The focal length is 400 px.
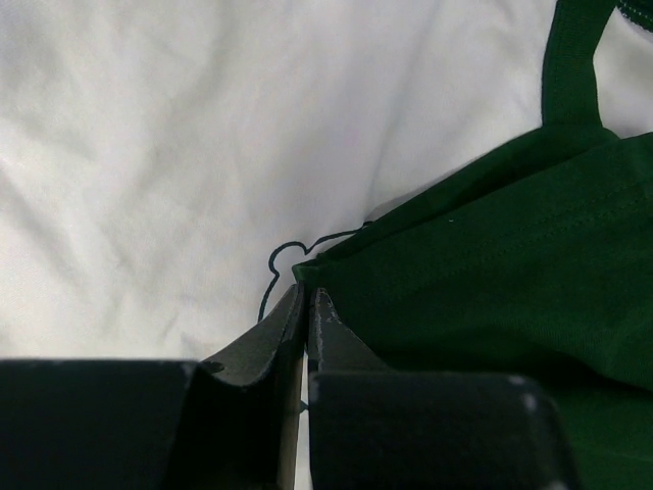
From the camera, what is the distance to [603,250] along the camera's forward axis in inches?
6.31

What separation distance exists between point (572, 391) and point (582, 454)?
2.9 centimetres

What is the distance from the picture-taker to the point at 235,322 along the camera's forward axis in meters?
0.17

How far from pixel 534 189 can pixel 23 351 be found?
0.22 metres

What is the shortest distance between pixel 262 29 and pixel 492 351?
0.16 metres

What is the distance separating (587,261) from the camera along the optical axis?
161 millimetres

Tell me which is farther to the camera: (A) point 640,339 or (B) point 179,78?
(A) point 640,339

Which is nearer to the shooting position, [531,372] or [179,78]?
[179,78]

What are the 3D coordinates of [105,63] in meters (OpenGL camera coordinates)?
(-0.081, 0.068, -0.145)

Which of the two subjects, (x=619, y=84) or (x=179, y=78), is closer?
(x=179, y=78)

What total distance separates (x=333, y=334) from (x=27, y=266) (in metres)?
0.13

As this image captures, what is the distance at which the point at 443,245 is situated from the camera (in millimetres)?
155

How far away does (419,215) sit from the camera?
16.7 centimetres

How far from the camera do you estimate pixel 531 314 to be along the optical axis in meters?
0.16

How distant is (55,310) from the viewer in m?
0.16

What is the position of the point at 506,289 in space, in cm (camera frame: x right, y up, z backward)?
(7.2, -1.7, -15.7)

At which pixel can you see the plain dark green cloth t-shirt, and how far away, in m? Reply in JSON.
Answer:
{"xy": [491, 265], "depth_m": 0.155}

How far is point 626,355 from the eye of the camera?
0.17m
